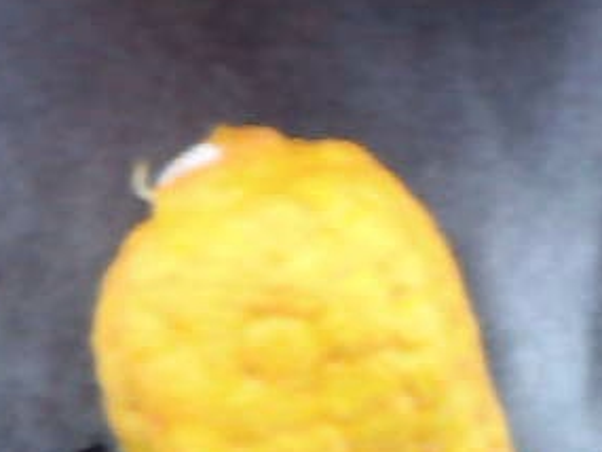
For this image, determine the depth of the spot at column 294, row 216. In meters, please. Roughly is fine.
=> roughly 0.10 m
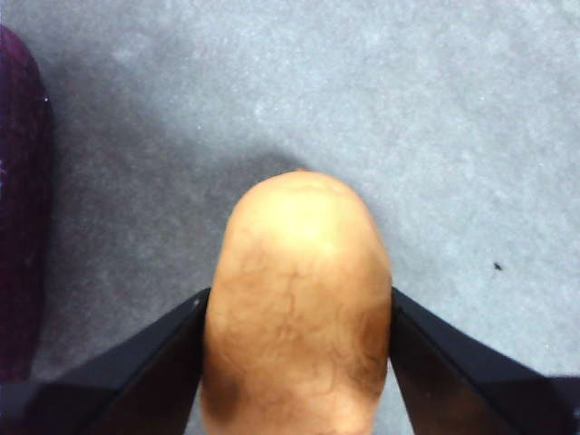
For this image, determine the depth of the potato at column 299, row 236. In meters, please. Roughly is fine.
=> roughly 0.10 m
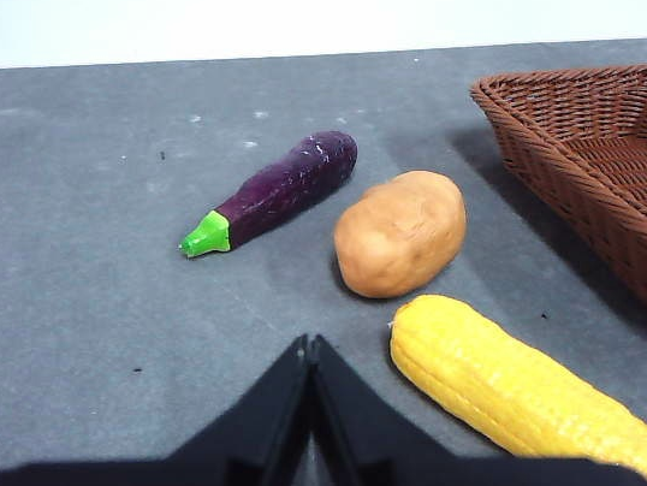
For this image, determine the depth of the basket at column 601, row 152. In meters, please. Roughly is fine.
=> roughly 0.47 m
